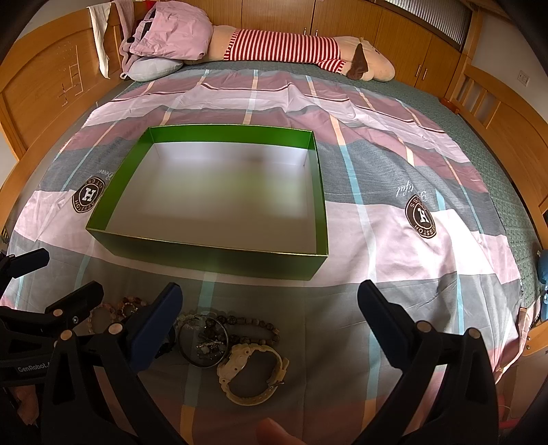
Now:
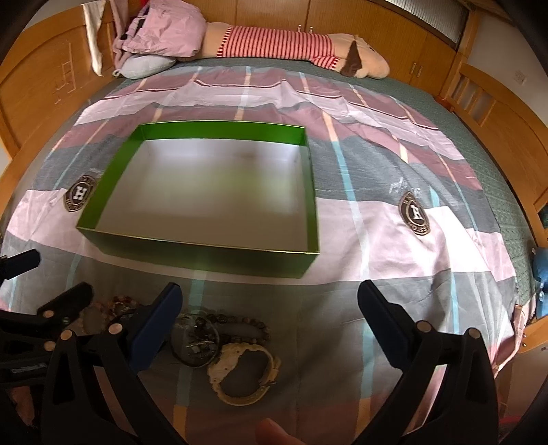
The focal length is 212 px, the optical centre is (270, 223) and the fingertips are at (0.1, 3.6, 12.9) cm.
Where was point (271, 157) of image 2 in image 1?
[279, 161]
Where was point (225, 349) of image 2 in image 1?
[235, 349]
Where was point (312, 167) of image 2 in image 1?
[320, 170]
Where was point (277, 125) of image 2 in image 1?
[285, 129]
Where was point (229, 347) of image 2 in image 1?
[239, 348]
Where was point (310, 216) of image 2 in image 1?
[318, 219]
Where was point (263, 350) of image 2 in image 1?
[272, 351]
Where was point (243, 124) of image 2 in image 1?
[251, 127]
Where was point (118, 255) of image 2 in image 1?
[128, 257]
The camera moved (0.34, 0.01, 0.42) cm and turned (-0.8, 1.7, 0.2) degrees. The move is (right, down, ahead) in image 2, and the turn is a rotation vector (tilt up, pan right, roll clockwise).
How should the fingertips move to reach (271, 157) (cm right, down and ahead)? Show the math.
Match in image 1: (279, 161)
Lens distortion: small
With the camera's turn undone = (279, 161) rotated by (0.8, -1.7, -0.2) degrees = (273, 158)
Parallax in x = 273 − 271 = 2 px, too small to triangulate
Depth by eye ≈ 33.8 cm
Right of the camera ≈ 0.1 cm
Down from the camera ≈ -10.9 cm
From the fingertips = (right, down, depth) − fingertips = (0.1, -10.9, 33.8) − (0.1, 3.6, 12.9) = (0.0, -14.5, 20.9) cm
Is that point where the fingertips would close? no
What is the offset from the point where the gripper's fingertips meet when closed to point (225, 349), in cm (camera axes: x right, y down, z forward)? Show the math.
Match in image 1: (235, 349)
Lens distortion: too large to triangulate
Depth by eye ≈ 16.7 cm
Right of the camera ≈ -4.1 cm
Down from the camera ≈ 11.6 cm
From the fingertips = (right, down, depth) − fingertips = (-4.1, 11.6, 16.7) − (0.1, 3.6, 12.9) = (-4.2, 8.0, 3.8) cm
Is that point where the fingertips would close? no
